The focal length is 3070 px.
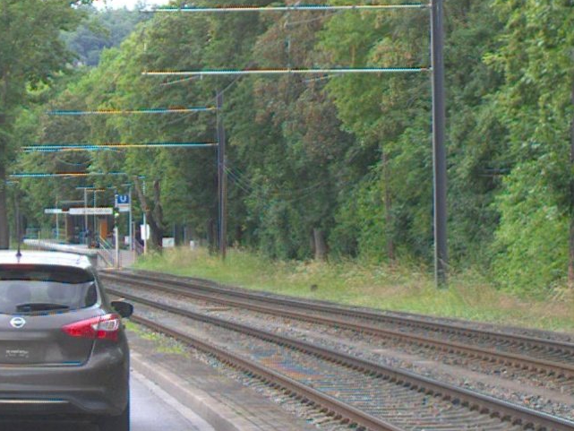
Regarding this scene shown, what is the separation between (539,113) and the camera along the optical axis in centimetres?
7069

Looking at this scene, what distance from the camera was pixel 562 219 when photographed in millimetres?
65324

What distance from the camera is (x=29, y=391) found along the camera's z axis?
22.6 metres

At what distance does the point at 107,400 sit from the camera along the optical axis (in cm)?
2288

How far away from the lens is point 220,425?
27.0 m
